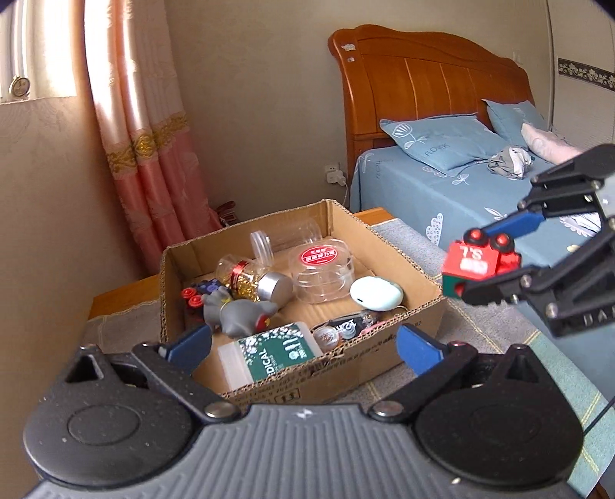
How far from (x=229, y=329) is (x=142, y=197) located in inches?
18.62

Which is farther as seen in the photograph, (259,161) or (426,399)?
(259,161)

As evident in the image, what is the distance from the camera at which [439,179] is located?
3.037 feet

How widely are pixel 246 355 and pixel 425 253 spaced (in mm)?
311

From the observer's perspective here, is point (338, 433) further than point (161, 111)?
No

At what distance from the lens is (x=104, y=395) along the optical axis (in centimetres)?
5.4

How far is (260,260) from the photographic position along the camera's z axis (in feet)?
1.21

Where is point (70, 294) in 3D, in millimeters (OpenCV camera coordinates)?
(-349, 56, 321)

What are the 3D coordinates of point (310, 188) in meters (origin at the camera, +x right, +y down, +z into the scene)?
(0.032, -0.362, 1.473)

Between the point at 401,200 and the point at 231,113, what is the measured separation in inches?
32.15

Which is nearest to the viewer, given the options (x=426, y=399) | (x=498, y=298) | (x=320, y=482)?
(x=320, y=482)

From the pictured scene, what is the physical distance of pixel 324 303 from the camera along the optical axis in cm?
32.5

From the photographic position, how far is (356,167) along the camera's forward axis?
126.4cm

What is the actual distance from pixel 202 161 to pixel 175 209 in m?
0.61

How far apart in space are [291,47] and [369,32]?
39.0cm

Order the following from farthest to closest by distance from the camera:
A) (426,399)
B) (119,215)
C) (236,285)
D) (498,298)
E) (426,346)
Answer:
(119,215), (236,285), (498,298), (426,346), (426,399)

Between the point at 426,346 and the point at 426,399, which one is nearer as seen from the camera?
the point at 426,399

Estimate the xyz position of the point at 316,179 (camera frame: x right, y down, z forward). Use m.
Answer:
(0.063, -0.406, 1.457)

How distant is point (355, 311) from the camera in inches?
12.16

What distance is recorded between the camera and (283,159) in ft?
4.39

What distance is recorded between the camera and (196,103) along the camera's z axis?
1054mm

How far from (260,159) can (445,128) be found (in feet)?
3.00

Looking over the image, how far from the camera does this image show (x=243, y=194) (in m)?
1.36
